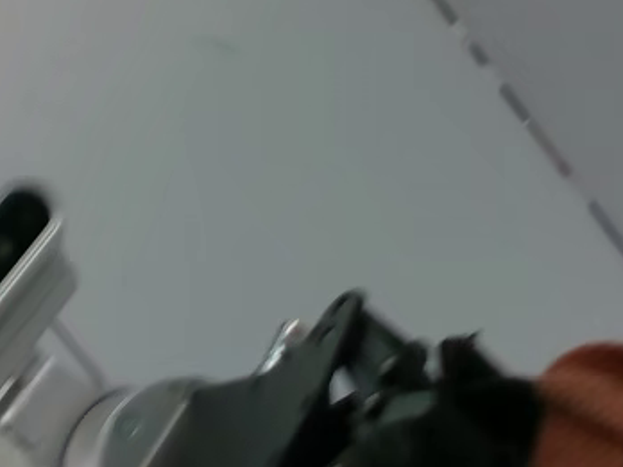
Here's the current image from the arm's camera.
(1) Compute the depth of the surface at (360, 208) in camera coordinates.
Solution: 869 mm or so.
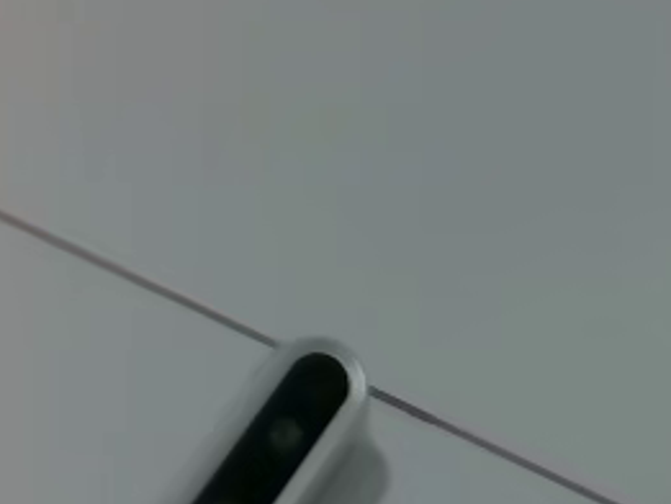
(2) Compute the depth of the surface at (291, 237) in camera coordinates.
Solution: 762 mm or so.
